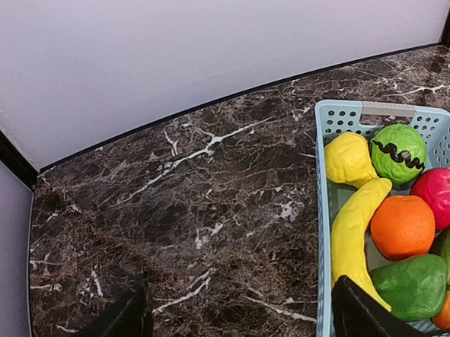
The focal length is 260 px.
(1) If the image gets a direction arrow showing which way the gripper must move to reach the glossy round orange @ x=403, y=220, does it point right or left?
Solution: Right
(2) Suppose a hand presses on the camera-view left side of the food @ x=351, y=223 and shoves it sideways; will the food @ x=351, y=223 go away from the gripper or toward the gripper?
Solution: Away from the gripper
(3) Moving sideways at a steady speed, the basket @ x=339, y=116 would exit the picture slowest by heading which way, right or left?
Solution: Left
